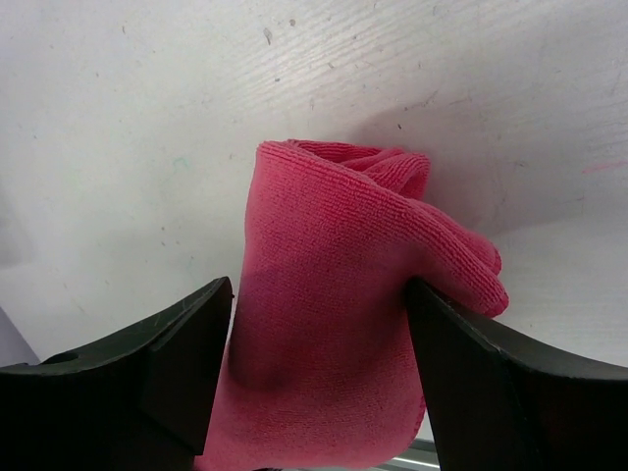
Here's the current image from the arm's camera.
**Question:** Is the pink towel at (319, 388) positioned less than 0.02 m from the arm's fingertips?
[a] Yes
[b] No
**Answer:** [b] No

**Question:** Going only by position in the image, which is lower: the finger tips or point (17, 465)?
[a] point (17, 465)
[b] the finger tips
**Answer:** [a] point (17, 465)

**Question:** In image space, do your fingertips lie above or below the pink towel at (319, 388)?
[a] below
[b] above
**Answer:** [b] above

